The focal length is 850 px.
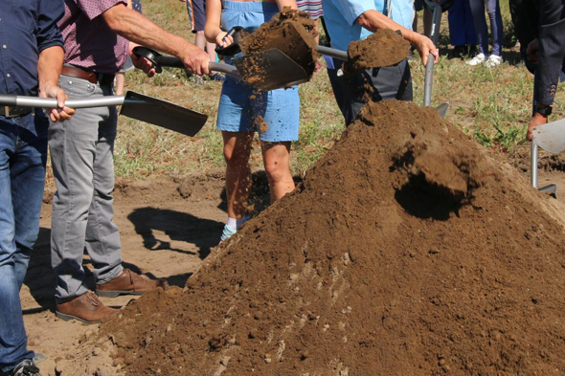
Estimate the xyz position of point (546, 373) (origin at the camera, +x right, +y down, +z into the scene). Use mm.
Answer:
(955, 670, 3124)

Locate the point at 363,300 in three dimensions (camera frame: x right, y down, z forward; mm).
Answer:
(318, 440, 3381)

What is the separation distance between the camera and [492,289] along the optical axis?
10.9 ft

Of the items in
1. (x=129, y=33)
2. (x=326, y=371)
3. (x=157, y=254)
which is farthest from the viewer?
(x=157, y=254)

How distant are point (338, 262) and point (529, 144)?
3665 mm

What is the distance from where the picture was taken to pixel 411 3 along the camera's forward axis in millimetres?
4765

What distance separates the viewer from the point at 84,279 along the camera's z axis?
460cm

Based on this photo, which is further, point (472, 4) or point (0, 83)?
point (472, 4)

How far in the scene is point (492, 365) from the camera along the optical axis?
3152 millimetres

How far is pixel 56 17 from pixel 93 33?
42cm

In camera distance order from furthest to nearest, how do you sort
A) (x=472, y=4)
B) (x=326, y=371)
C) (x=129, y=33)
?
(x=472, y=4) → (x=129, y=33) → (x=326, y=371)

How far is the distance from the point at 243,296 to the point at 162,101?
106 centimetres

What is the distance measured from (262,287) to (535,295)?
111cm

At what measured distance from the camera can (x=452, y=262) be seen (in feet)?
11.1

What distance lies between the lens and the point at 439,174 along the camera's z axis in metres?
3.46

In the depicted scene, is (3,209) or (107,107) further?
(107,107)

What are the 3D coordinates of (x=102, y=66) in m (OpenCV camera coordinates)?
(-0.88, -0.60, 4.21)

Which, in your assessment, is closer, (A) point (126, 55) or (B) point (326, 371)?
(B) point (326, 371)

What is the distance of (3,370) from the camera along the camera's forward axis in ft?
12.5

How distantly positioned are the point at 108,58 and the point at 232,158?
1072 mm

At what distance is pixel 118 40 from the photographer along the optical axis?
4.24 m

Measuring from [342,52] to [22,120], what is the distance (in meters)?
1.60

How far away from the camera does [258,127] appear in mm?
4776
